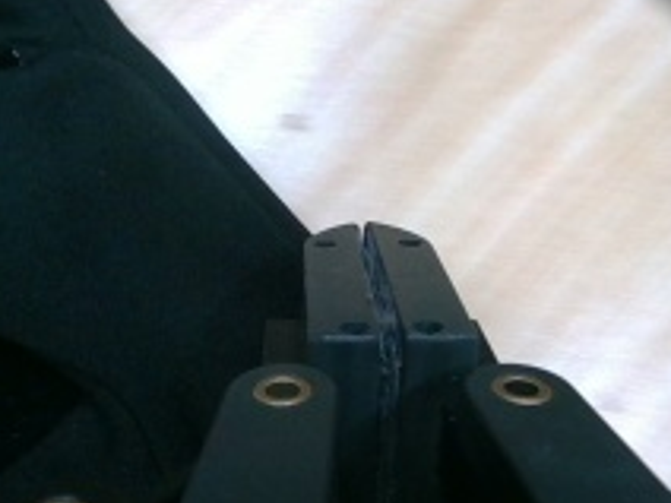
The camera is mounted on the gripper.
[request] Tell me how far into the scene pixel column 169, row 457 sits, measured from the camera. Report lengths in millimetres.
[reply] About 93mm
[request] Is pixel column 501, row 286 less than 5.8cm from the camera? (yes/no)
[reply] No
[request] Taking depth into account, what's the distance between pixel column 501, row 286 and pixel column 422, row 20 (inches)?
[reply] About 2.3in
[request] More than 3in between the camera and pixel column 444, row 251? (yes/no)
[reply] Yes
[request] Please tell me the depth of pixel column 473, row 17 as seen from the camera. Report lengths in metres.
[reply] About 0.148m
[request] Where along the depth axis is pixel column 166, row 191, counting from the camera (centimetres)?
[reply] About 10.6cm
